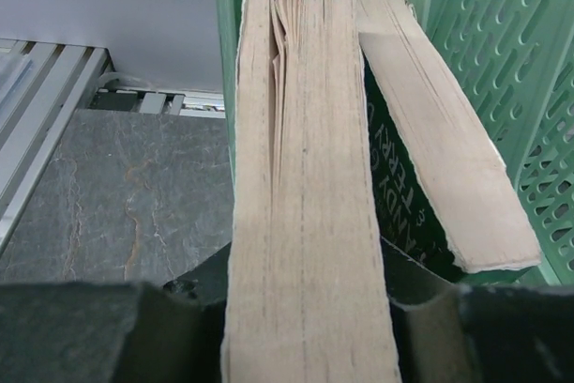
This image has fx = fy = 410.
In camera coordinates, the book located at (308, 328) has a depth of 6.3 centimeters.
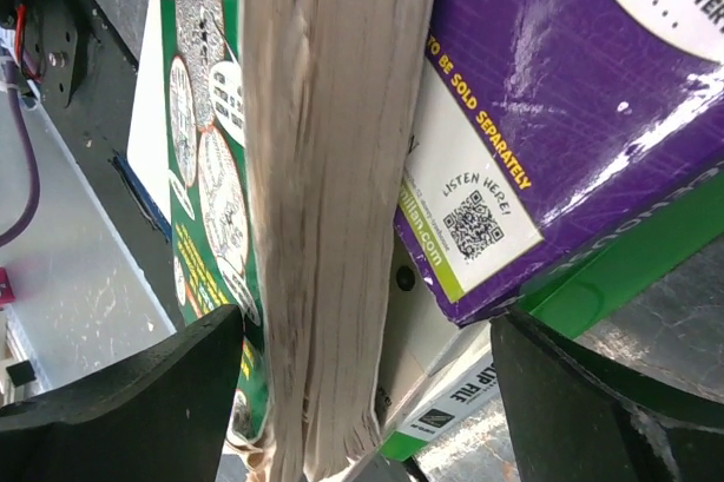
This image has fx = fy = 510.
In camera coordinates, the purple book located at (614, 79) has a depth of 8.5 centimeters.
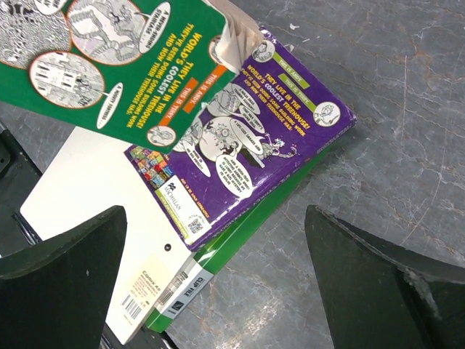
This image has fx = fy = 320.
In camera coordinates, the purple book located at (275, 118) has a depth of 29.7 centimeters.
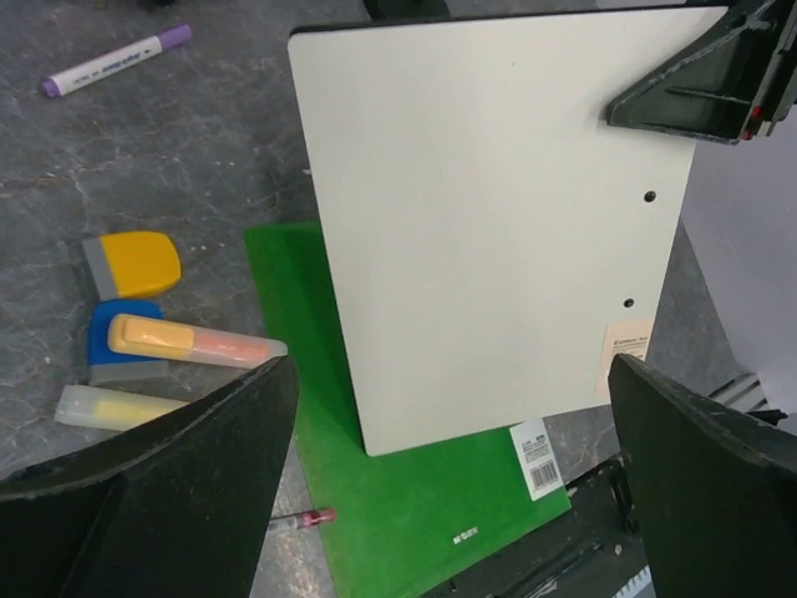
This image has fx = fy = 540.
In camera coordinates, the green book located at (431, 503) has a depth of 44.8 centimeters.
